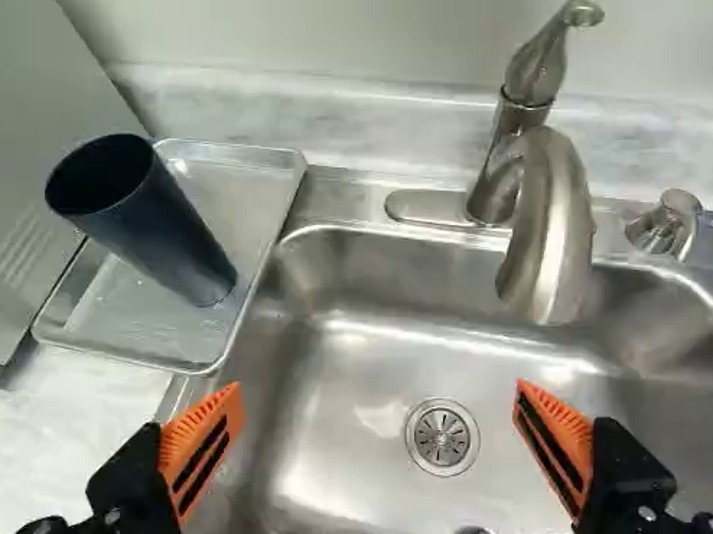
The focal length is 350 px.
Query: The faucet should sit in the middle of the final image. Adding canvas is not allowed, only trimming: which side, right or left?
A: right B: left
Result: B
Query: Using column numbers that increase to the right, is the column of the faucet the smaller number compared with the dark cup?
A: no B: yes
Result: A
Query: Would the dark cup take up less of the picture if it were relocated to the faucet's position?
A: no B: yes
Result: A
Query: Which way, right or left, should the robot turn its wrist to bring the dark cup to the middle of the picture?
A: right B: left
Result: B
Query: To slide the tray at <107, 311> away from the centre of the photo, which side of it should I push, left or right?
A: right B: left
Result: A
